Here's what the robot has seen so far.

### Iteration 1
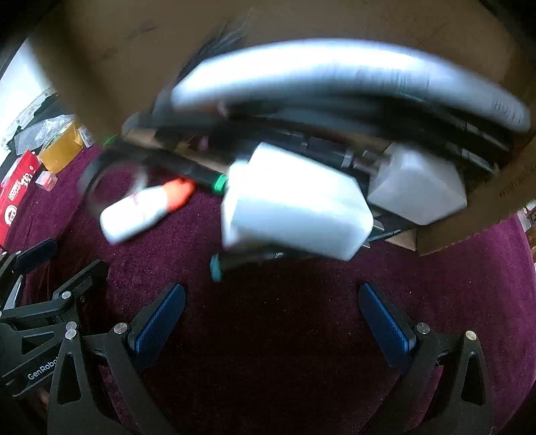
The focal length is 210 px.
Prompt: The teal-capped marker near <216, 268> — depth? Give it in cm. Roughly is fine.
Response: 10 cm


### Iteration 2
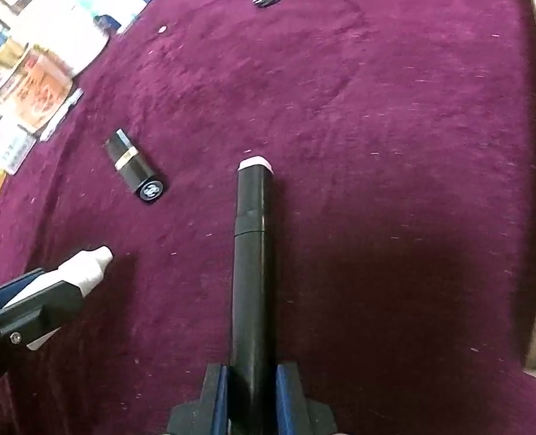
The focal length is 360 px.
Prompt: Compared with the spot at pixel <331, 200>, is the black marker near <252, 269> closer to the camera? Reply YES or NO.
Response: YES

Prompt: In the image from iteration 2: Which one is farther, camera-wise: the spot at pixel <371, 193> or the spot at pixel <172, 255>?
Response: the spot at pixel <172, 255>

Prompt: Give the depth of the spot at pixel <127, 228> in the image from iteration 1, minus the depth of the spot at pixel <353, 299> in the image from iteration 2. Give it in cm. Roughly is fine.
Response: -4 cm

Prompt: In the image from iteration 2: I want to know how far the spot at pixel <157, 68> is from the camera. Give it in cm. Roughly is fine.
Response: 29 cm

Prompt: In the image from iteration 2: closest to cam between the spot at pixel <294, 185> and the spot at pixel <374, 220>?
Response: the spot at pixel <374, 220>

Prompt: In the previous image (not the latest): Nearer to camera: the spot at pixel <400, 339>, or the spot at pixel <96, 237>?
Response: the spot at pixel <400, 339>

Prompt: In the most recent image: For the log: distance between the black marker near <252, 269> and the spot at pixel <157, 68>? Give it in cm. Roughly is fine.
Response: 24 cm

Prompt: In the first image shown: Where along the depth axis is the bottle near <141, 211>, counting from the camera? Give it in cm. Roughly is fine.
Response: 11 cm

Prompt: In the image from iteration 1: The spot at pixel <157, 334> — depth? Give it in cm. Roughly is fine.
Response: 7 cm

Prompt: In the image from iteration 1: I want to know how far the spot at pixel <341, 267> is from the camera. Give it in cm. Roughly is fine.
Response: 12 cm

